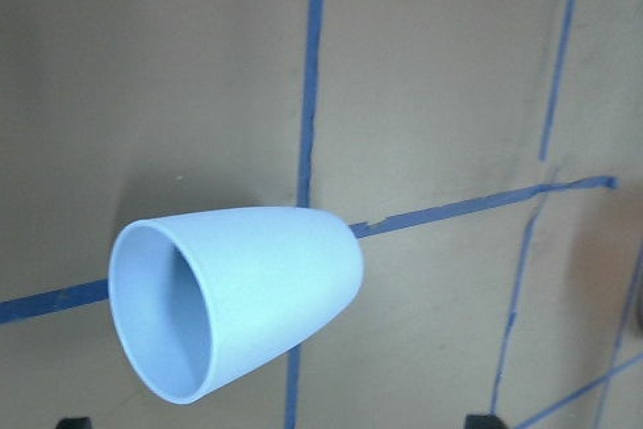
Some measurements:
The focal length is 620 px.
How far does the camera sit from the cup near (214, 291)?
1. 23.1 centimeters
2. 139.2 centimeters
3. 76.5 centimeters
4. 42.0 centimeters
1
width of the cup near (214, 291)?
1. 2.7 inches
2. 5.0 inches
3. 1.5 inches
1
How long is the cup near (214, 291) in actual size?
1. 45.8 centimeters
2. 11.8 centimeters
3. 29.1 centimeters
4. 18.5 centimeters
2
